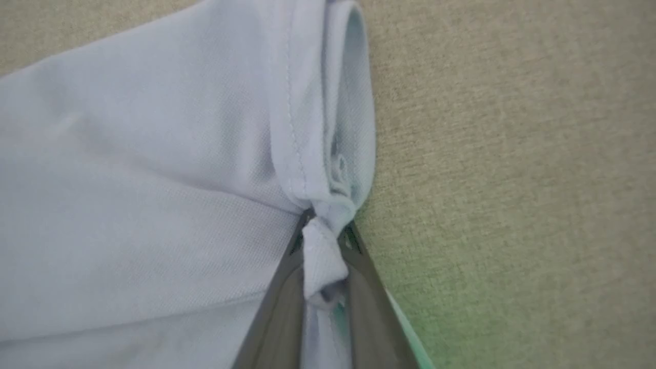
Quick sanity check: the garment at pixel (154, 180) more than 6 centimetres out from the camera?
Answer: Yes.
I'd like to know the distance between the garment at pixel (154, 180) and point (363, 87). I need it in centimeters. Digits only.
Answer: 8.7
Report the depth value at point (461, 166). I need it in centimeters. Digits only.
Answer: 9.2
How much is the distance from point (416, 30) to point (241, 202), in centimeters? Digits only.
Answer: 9.6
